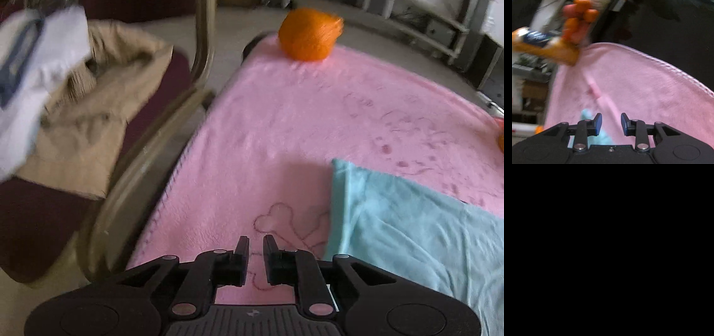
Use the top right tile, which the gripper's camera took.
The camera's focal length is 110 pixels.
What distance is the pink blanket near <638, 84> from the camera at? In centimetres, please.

18.0 centimetres.

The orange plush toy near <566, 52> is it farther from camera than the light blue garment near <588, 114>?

Yes.

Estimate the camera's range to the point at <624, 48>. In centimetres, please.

22.0 centimetres.

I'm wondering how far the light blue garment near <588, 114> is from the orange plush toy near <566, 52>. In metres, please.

0.213 metres.

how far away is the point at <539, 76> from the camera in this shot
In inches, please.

75.2 inches.

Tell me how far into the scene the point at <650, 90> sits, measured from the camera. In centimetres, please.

16.3 centimetres.

